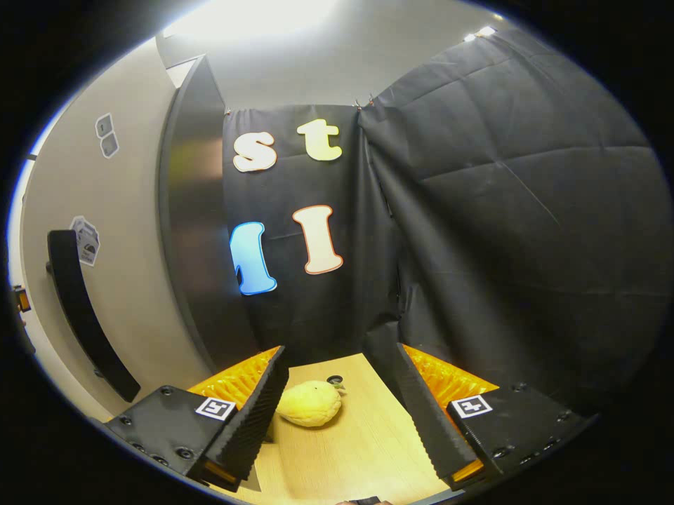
<question>What's the z-distance of the point at x=332, y=372 from the camera?</question>
<answer>718 mm</answer>
<question>From this vantage point, how far off is the yellow lemon-shaped toy at x=309, y=403?</question>
<answer>442 mm</answer>
<question>Which is closer to the camera if you compare the point at x=220, y=225 and the point at x=241, y=254?</question>
<answer>the point at x=220, y=225</answer>
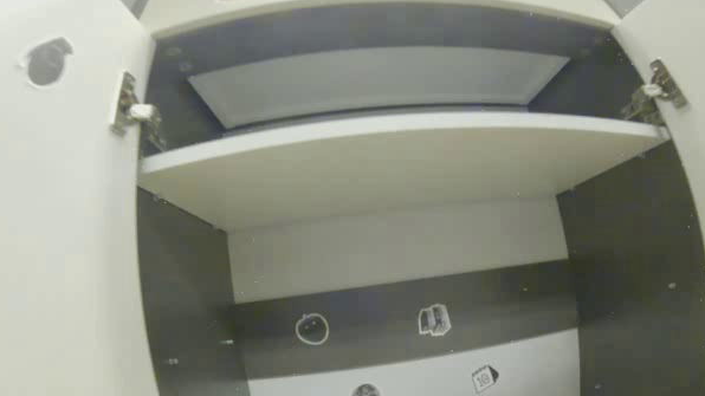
<question>What's the z-distance of the white shoe cabinet at x=395, y=158 from the camera?</question>
<answer>340 mm</answer>
<question>From this vantage point, how far off is the point at x=407, y=293?</question>
<answer>494 mm</answer>
<question>Which is closer to the camera if you compare the point at x=560, y=33 and the point at x=456, y=135?</question>
<answer>the point at x=456, y=135</answer>
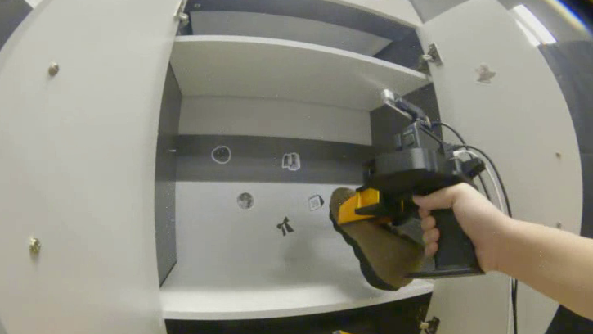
<question>What's the z-distance of the point at x=198, y=37 from the camera?</question>
<answer>334 mm</answer>
<question>From this vantage point, how far off is the point at x=132, y=291?</question>
<answer>177 mm</answer>
<question>Which is closer to the camera if you compare the point at x=344, y=28 and the point at x=396, y=327?</question>
<answer>the point at x=396, y=327</answer>
